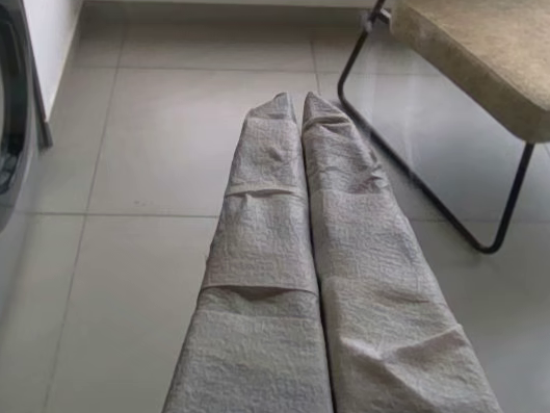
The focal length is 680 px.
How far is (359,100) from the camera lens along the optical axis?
185.0 centimetres

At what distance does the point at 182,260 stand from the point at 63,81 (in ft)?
2.137

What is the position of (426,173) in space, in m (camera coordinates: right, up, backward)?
(0.371, 0.081, -1.679)

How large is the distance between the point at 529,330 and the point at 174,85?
107.0cm

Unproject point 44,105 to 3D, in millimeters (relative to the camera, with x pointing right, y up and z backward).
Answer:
(-548, 237, -1564)

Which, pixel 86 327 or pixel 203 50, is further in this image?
pixel 203 50

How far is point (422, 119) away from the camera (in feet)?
5.947

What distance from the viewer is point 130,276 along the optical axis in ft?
4.649

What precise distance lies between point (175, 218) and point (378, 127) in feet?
1.979

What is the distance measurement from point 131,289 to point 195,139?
18.35 inches

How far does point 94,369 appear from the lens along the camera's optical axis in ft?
4.152

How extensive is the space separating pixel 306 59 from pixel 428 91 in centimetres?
36.0

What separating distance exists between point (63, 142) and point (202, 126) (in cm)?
35.1

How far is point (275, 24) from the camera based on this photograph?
6.749ft

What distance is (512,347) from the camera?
139.0cm

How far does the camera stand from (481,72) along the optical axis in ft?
4.422

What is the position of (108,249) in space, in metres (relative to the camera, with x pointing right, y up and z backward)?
(-0.362, -0.094, -1.459)

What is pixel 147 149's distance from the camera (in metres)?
1.664

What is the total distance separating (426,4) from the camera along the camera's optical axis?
152.9cm
